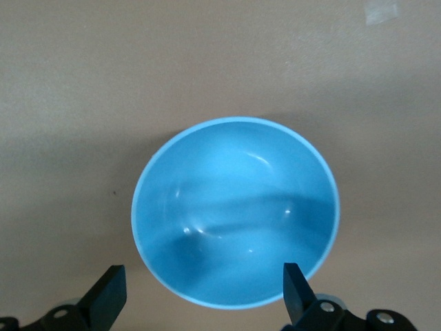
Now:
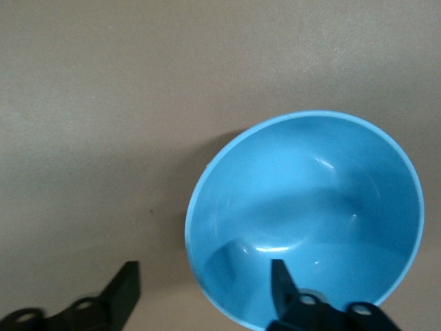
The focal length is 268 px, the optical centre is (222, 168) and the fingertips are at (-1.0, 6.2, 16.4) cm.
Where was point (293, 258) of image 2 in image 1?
[231, 245]
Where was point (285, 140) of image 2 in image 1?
[230, 139]
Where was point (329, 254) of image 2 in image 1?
[263, 244]
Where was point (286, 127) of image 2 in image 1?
[230, 128]
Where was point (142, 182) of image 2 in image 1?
[108, 166]
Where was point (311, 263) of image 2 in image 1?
[246, 251]
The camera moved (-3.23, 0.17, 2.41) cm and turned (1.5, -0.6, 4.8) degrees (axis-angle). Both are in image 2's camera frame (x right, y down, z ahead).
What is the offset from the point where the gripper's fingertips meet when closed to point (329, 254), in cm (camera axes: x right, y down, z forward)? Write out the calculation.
In image 1: (263, 244)
Lens distortion: small
Corrected for the turn = (263, 244) rotated by (-1.5, 0.6, -4.8) degrees = (273, 248)
Shift in x = 273 - 329 = -56 px
Pixels from centre = 273 - 222 = 51 px
Depth = (focal length * move right - pixels from centre * move ahead) / shift = (268 * (-3.23) - 51 * 2.41) / (-56) = (-865.64 - 122.91) / (-56) = -988.55 / (-56) = 17.7 cm
Right of the camera = (x - centre x) * depth / focal length = (329 - 222) * 17.7 / 268 = 7.1 cm
Down from the camera = (y - centre y) * depth / focal length = (254 - 168) * 17.7 / 268 = 5.7 cm
From the fingertips = (right, down, depth) - fingertips = (7.1, 5.7, 17.7) - (-1.0, 6.2, 16.4) = (8.1, -0.5, 1.3) cm
Between the fingers? no
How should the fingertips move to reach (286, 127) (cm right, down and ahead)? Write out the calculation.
In image 1: (230, 128)
Lens distortion: small
Corrected for the turn = (230, 128) rotated by (-1.5, 0.6, -4.8) degrees = (230, 134)
Shift in x = 230 - 286 = -56 px
Pixels from centre = 230 - 222 = 8 px
Depth = (focal length * move right - pixels from centre * move ahead) / shift = (268 * (-3.23) - 8 * 2.41) / (-56) = (-865.64 - 19.28) / (-56) = -884.92 / (-56) = 15.8 cm
Right of the camera = (x - centre x) * depth / focal length = (286 - 222) * 15.8 / 268 = 3.8 cm
Down from the camera = (y - centre y) * depth / focal length = (127 - 168) * 15.8 / 268 = -2.4 cm
From the fingertips = (right, down, depth) - fingertips = (3.8, -2.4, 15.8) - (-1.0, 6.2, 16.4) = (4.8, -8.6, -0.6) cm
Between the fingers? no
